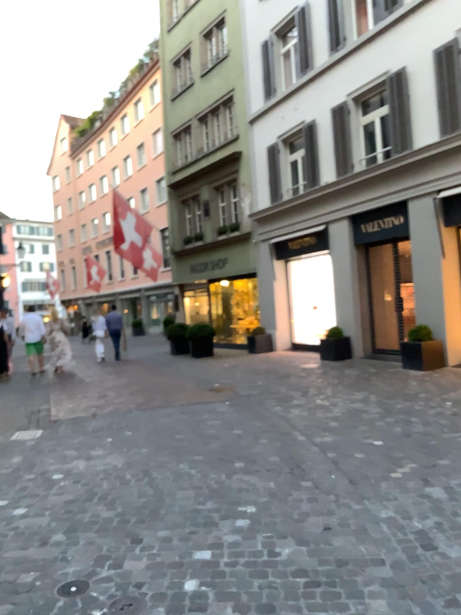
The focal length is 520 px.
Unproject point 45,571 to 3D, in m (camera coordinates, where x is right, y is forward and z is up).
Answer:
(-0.97, 2.73, -1.43)

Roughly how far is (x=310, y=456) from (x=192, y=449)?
1.11m

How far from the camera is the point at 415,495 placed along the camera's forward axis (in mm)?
3469

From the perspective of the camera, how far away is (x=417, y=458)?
420cm

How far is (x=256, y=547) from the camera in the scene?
2.86m

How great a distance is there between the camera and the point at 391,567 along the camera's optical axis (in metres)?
2.59

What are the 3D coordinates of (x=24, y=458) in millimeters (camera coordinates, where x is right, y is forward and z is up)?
(-1895, 4777, -1457)

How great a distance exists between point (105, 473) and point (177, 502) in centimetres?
97

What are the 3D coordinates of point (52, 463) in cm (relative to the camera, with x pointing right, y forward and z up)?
(-157, 459, -144)

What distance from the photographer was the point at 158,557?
2.81 meters

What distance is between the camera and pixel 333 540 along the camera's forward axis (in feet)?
9.51

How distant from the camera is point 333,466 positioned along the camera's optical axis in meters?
4.17

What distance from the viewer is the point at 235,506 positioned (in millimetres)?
3432

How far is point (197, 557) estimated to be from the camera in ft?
9.12
